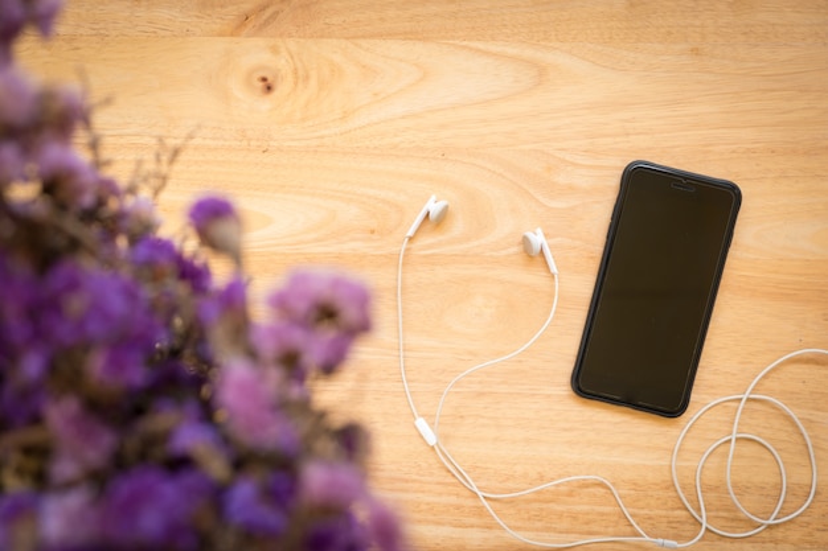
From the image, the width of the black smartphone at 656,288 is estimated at sixty-nine millimetres.
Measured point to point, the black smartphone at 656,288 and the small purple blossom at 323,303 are three hundred fourteen millimetres apart.
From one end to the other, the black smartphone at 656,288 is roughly one hundred forty-one millimetres.
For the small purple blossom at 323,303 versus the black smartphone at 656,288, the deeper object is the black smartphone.
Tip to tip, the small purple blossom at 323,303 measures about thirty-five millimetres.
